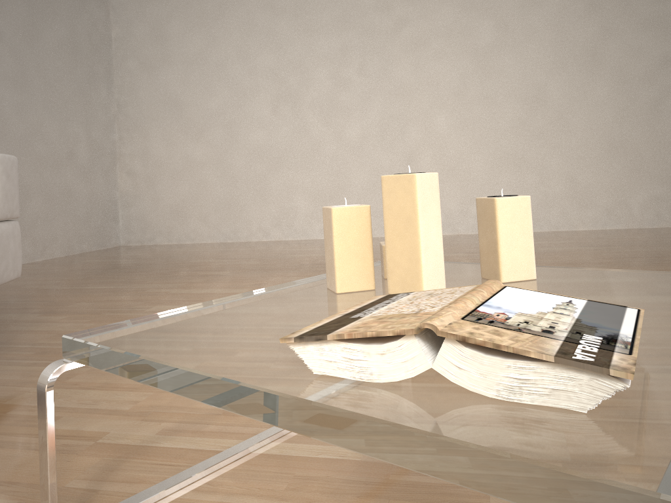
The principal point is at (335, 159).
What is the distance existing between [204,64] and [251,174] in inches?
41.5

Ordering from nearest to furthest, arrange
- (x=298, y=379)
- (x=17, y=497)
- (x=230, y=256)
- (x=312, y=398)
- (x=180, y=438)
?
(x=312, y=398), (x=298, y=379), (x=17, y=497), (x=180, y=438), (x=230, y=256)

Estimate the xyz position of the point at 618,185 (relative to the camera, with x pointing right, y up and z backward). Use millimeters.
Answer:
(2015, -185, -4089)

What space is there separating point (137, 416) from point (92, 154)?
4137mm

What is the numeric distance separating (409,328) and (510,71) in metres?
4.12

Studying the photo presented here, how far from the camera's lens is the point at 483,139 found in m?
4.34

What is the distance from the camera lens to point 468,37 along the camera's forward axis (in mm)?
4393

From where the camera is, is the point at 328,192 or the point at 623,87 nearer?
the point at 623,87

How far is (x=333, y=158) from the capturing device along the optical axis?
15.2 feet

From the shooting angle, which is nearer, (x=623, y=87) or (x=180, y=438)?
(x=180, y=438)

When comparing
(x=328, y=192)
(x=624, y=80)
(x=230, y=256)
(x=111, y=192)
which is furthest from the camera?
(x=111, y=192)

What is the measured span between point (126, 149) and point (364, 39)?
7.71ft

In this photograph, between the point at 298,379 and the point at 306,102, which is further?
the point at 306,102

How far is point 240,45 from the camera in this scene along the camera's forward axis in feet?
16.0

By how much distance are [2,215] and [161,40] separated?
3.65 metres

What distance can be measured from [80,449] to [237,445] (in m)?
0.28

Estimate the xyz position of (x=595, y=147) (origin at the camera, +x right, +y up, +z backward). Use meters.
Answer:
(1.87, 0.09, -4.14)

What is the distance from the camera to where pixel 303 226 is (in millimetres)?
4695

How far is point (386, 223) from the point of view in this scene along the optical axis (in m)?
0.88

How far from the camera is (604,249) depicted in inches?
120

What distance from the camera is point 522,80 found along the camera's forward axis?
14.0 feet

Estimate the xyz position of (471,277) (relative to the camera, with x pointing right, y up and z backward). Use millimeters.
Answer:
(234, -202, -987)

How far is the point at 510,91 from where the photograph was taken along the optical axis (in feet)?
14.1
